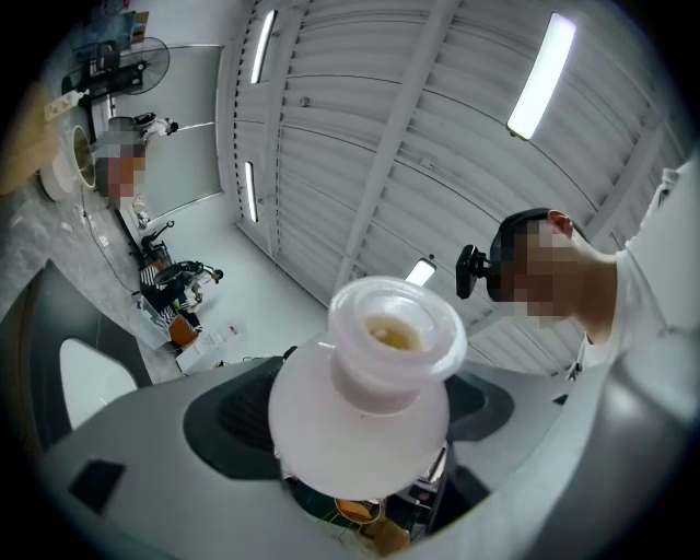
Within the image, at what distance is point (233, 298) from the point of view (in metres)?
2.863

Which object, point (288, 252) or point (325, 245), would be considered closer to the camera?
point (325, 245)

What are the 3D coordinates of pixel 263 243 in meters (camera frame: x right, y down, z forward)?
(-2.219, -0.863, 3.707)

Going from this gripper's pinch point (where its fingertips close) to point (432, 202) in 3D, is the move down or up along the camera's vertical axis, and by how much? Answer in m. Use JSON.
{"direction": "up", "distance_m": 0.778}

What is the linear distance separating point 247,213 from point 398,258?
3.979m

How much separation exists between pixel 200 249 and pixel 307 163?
3.439 meters

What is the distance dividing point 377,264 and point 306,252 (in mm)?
1476

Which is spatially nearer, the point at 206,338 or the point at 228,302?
the point at 206,338

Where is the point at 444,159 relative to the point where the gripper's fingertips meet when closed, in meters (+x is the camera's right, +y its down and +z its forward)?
(0.773, -1.084, 1.026)

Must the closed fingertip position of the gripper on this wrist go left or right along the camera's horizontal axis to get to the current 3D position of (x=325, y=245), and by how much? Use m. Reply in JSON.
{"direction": "left", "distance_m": 0.468}

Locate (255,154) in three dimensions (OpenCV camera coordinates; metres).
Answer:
(-1.847, -2.330, 2.403)

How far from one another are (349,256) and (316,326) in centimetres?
169.6

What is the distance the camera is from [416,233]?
168.0 cm

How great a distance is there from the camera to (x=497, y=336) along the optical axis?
63.62 inches

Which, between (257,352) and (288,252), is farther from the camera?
(288,252)

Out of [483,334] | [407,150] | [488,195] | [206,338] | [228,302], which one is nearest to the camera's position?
[488,195]

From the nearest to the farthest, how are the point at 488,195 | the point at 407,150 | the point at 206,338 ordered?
1. the point at 488,195
2. the point at 407,150
3. the point at 206,338

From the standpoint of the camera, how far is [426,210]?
4.881 feet

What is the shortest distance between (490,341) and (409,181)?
7.125ft

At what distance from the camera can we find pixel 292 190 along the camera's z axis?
7.776 ft

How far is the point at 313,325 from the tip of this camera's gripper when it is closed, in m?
3.219

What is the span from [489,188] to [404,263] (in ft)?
3.914

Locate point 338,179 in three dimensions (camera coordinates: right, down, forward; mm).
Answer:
(-187, -1207, 1841)

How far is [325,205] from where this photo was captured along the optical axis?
7.124 ft

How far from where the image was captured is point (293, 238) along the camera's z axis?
9.930 ft

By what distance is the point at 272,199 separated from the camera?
2.646 m

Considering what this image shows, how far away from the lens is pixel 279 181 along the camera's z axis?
7.893 ft
